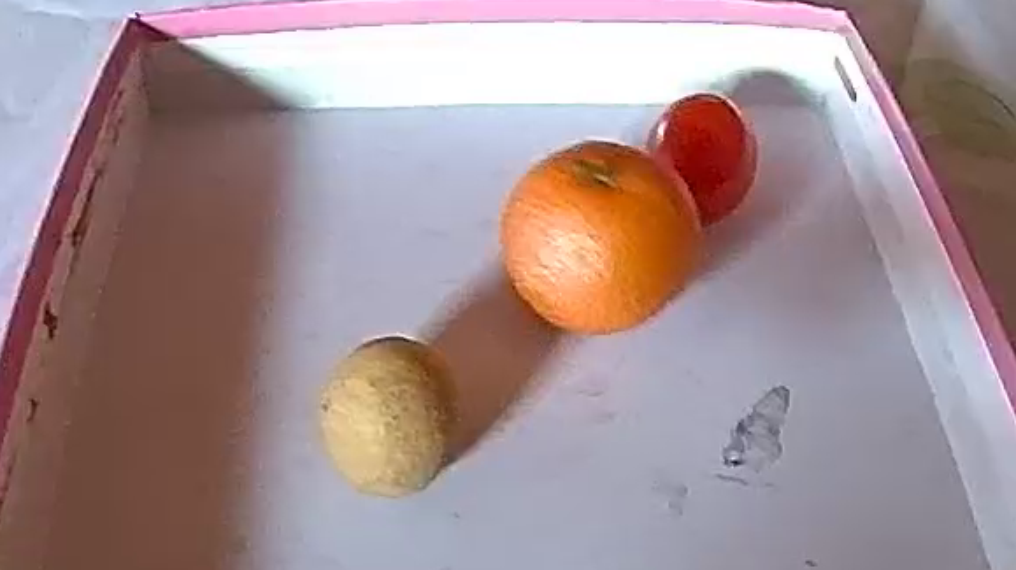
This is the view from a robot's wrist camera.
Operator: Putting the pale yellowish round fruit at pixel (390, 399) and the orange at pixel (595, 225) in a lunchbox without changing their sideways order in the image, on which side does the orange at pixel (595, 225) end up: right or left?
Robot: right
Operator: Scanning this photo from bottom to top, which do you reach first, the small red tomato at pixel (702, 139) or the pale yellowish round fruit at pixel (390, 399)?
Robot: the pale yellowish round fruit
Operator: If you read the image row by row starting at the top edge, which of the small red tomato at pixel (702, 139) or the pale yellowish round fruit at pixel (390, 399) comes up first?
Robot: the small red tomato
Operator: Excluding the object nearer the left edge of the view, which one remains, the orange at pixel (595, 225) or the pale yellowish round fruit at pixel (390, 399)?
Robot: the orange
